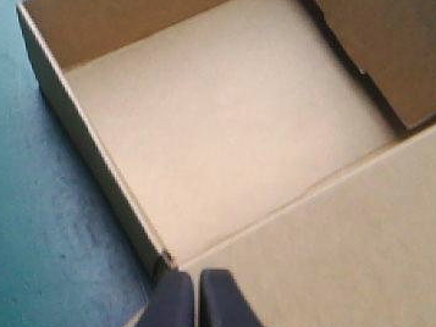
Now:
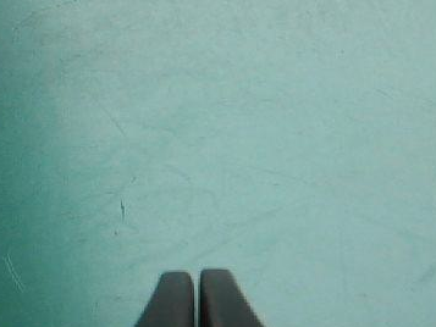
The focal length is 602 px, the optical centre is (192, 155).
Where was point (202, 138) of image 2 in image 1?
out of view
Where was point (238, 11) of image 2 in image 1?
hidden
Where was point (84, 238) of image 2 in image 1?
out of view
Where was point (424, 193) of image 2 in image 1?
out of view
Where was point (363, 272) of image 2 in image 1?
out of view
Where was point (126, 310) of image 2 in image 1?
out of view
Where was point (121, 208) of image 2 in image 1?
out of view
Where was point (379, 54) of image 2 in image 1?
out of view
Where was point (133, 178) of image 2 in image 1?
out of view
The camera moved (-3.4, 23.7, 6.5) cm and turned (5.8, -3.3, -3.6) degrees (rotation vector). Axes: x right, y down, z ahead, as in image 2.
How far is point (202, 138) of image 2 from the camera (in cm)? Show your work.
Match in image 1: out of view, so can't triangulate
Depth by eye ≈ 30.2 cm
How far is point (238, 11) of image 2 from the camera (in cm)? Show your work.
Match in image 1: hidden, so can't triangulate
Depth by eye ≈ 33.9 cm
